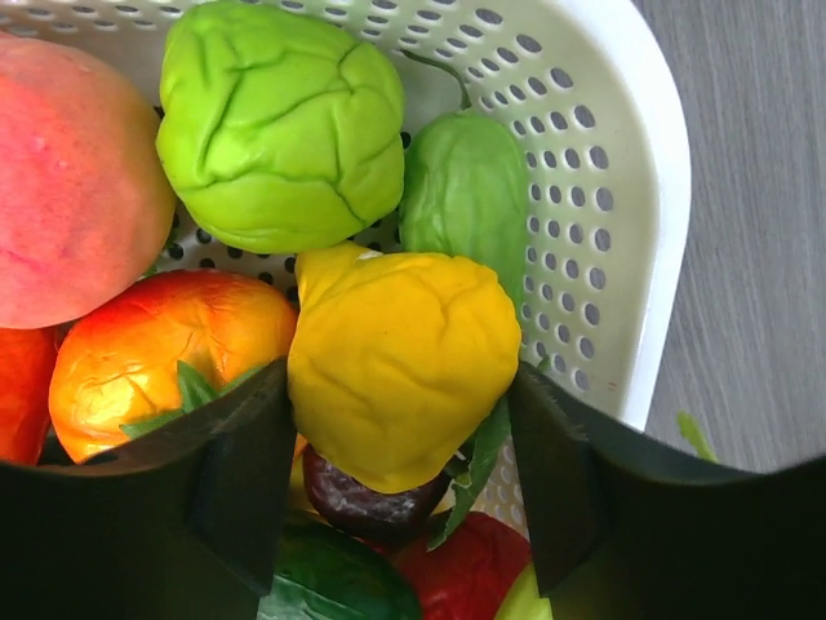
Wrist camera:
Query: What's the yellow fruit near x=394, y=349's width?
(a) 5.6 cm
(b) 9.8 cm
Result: a
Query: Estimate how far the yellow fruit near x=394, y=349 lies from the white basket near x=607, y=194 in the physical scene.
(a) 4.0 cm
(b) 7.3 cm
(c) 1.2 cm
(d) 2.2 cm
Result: b
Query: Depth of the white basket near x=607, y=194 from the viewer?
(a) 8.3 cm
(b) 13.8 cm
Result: b
